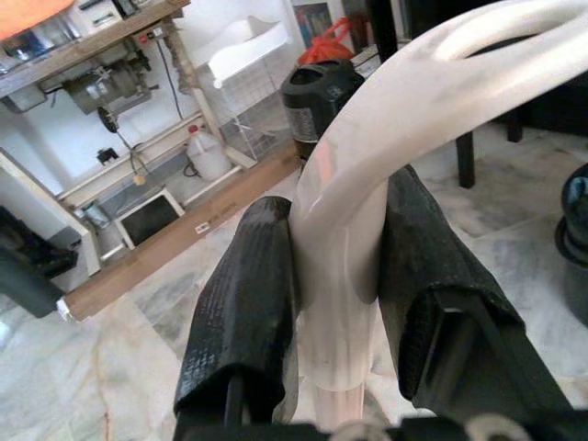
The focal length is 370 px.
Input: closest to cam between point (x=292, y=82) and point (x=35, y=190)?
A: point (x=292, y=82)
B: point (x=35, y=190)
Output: A
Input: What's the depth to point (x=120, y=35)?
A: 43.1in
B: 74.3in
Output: A
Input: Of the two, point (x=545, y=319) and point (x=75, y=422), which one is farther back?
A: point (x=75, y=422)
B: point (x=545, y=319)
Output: A
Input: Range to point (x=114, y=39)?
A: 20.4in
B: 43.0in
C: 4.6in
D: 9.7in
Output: B
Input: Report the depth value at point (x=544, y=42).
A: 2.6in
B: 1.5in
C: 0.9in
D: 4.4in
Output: A
